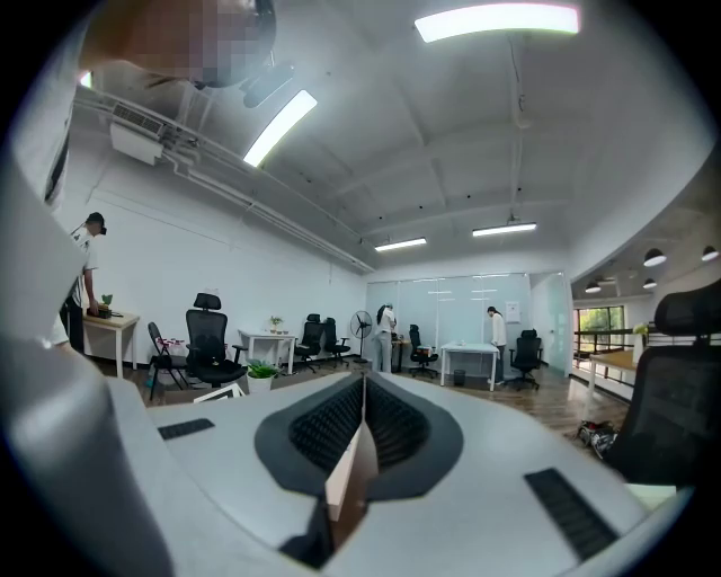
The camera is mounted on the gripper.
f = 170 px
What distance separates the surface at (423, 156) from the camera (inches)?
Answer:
That's 85.7 in.
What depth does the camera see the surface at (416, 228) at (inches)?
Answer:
About 168.7 in.
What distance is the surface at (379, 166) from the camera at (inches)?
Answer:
101.5 in from the camera.
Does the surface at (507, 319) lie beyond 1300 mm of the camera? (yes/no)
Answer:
Yes
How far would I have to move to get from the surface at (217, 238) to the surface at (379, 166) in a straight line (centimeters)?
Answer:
Roughly 301.1 cm.
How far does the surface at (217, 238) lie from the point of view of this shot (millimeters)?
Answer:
Depth: 2279 mm.
